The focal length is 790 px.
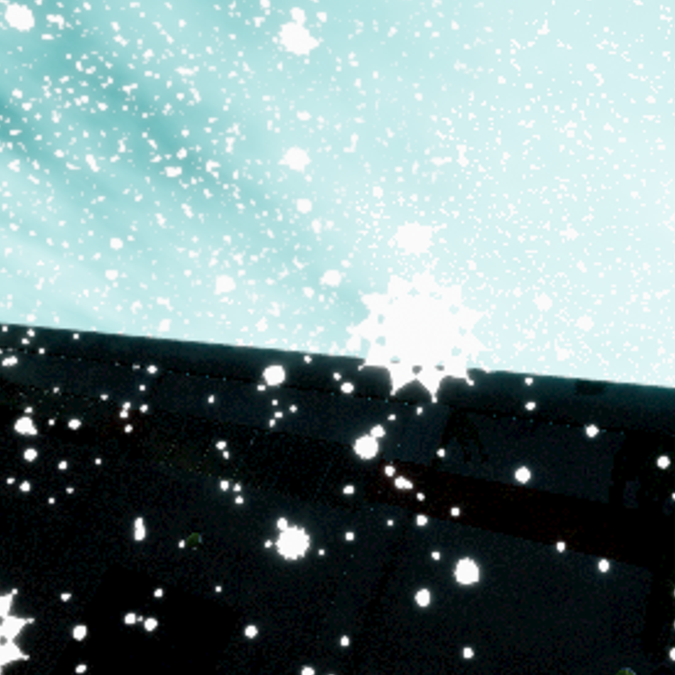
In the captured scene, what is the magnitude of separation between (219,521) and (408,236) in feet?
60.0

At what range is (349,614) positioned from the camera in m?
16.5

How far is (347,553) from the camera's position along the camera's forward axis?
17.6 metres

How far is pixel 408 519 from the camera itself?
1699 centimetres

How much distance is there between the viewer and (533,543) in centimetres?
1496

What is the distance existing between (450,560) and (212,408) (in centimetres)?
967

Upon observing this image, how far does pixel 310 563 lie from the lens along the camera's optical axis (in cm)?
1812

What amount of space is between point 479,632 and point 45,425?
18.4 m

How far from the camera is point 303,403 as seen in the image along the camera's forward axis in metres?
21.2

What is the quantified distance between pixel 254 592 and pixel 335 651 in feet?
9.98

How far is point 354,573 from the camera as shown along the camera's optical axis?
667 inches

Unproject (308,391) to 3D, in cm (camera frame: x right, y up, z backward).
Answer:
(-55, -142, -2131)

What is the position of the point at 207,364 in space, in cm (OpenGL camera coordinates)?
(-354, -78, -2433)

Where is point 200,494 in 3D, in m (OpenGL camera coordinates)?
(-3.26, -4.03, -21.62)

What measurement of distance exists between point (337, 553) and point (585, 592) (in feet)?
19.3

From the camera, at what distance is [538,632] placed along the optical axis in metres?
14.0

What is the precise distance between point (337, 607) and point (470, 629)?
10.0 feet

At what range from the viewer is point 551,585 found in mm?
14313
